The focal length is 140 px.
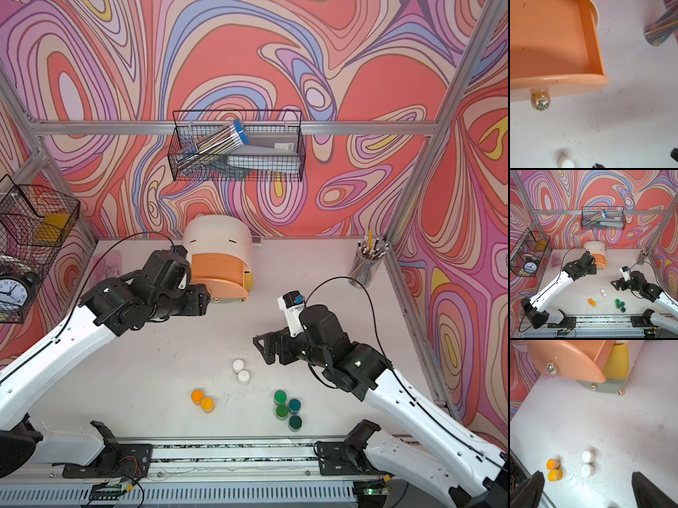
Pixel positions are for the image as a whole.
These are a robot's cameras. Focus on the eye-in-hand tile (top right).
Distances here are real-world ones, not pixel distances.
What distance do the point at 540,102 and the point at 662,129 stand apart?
488 mm

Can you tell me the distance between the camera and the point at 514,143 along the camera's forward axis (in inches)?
11.34

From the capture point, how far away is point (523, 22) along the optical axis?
0.501ft

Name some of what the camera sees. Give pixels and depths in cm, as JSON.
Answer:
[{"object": "gold knob", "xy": [540, 102], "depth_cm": 13.4}]

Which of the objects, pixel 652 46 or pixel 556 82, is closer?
pixel 556 82

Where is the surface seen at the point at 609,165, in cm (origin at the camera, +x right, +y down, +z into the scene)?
(3.8, 20.7, 40.3)

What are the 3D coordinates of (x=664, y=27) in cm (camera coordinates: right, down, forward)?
(21.3, -16.8, 56.2)

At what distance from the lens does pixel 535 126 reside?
323 millimetres

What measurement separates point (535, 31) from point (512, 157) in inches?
10.78

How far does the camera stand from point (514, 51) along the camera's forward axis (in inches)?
5.54

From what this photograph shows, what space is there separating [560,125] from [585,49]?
23.1cm

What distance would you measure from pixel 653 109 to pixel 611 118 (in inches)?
6.25

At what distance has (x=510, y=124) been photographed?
0.959 ft

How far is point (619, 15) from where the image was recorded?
0.568 meters

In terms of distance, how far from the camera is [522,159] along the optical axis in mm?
290

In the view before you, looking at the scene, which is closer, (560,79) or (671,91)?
(560,79)

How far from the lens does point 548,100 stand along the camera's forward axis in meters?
0.139

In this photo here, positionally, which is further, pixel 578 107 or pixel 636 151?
pixel 636 151
